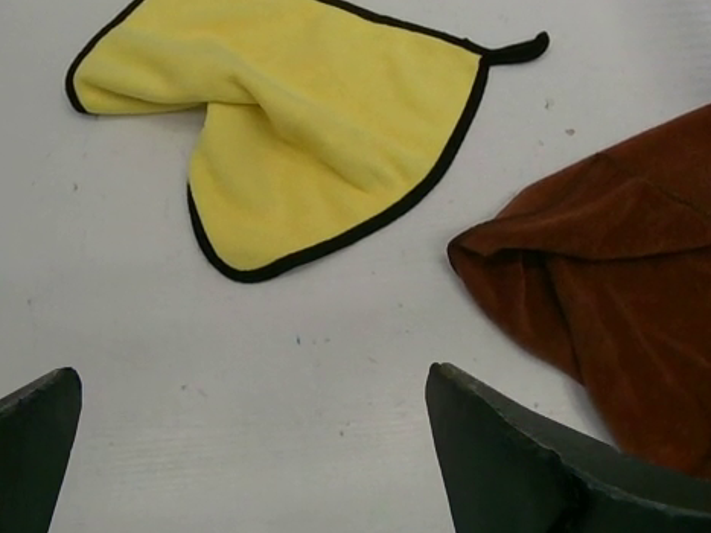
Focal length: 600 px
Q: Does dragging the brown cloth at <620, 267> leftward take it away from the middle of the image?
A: no
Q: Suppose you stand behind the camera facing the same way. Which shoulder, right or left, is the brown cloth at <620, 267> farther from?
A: left
